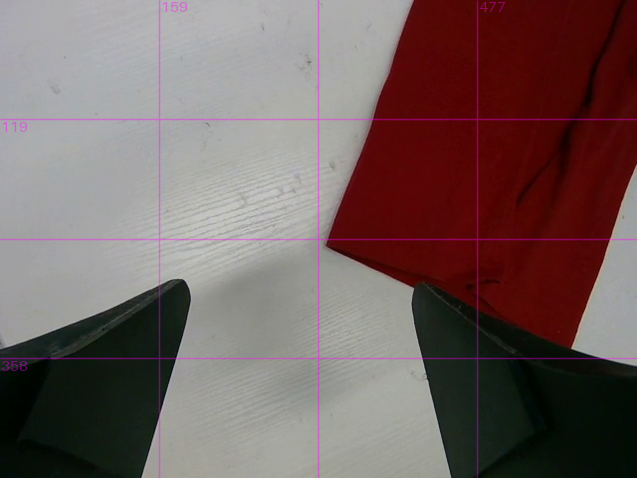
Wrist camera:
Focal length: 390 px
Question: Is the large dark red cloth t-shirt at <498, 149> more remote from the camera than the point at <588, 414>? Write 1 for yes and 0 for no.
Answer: 1

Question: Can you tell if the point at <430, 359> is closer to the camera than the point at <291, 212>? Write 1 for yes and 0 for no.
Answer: 1

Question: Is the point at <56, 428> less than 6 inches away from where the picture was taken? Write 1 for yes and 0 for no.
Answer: 1

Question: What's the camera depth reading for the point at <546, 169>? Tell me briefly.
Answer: About 13.1 inches.

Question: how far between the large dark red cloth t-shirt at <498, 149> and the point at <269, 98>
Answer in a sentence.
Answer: I'd say 7.8 inches.

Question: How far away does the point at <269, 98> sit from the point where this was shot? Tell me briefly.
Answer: 12.3 inches, roughly.

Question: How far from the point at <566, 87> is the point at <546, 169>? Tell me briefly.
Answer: 3.0 inches or so.

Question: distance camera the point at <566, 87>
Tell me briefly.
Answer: About 13.3 inches from the camera.

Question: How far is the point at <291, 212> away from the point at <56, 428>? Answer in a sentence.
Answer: I get 9.8 inches.

